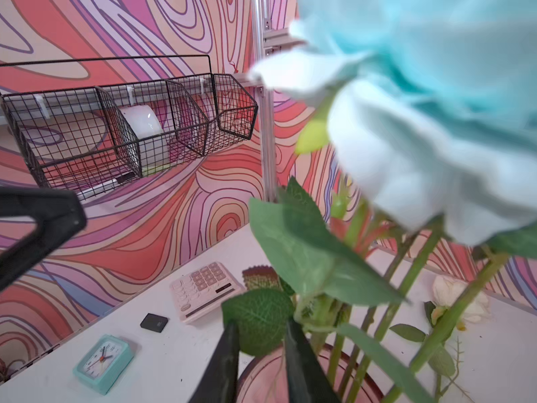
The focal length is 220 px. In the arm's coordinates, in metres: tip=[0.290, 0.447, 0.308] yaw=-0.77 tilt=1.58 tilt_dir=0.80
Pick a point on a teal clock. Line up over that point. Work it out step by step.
Teal clock: pixel (102, 363)
Going straight down, the gripper lands at: (255, 329)
Offset right in the picture ≈ -0.266 m
Offset up in the picture ≈ 0.153 m (measured in the arm's xy plane; from this camera angle, the point appears below the landing spot)
Picture right, in the arm's axes = (cos(yaw), sin(yaw)) = (cos(-0.77), sin(-0.77)) = (0.718, -0.696)
Picture up, in the arm's axes = (-sin(yaw), cos(yaw)) = (0.696, 0.718)
Move = offset right × picture right + offset up × picture up = -0.266 × (0.718, -0.696) + 0.153 × (0.696, 0.718) = (-0.085, 0.295) m
Target = tip + move = (0.290, 0.447) + (-0.085, 0.295) = (0.205, 0.742) m
Distance to move = √((-0.085)² + 0.295²) = 0.307 m
Already lined up (within 0.02 m)? 0.307 ≥ 0.02, so no
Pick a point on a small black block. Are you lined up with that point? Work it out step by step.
Small black block: pixel (154, 321)
Going straight down, the gripper lands at: (255, 329)
Offset right in the picture ≈ -0.219 m
Offset up in the picture ≈ 0.230 m
Picture right, in the arm's axes = (cos(yaw), sin(yaw)) = (cos(-0.77), sin(-0.77)) = (0.718, -0.696)
Picture up, in the arm's axes = (-sin(yaw), cos(yaw)) = (0.696, 0.718)
Move = offset right × picture right + offset up × picture up = -0.219 × (0.718, -0.696) + 0.230 × (0.696, 0.718) = (0.003, 0.318) m
Target = tip + move = (0.290, 0.447) + (0.003, 0.318) = (0.293, 0.765) m
Distance to move = √(0.003² + 0.318²) = 0.318 m
Lined up (within 0.02 m)? 0.318 ≥ 0.02, so no
